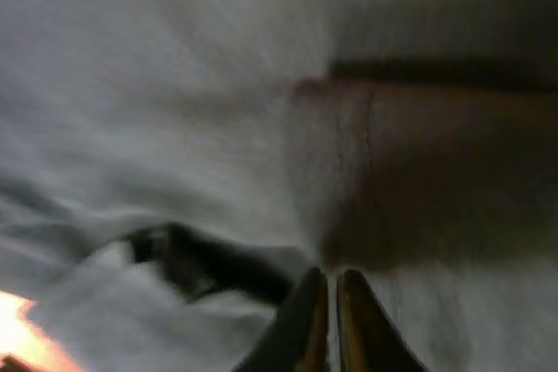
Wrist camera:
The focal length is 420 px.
how far ahead of the gripper tips is the black garment near (442, 114) along its axis
In centimetres, please. No need to be exact. Format: JSON
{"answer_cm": 3}
Shift needed to aim at the black garment near (442, 114), excluding any forward motion, in centimetres? No need to be exact. Format: JSON Use signs: + is right and down.
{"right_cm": 3, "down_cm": -3}
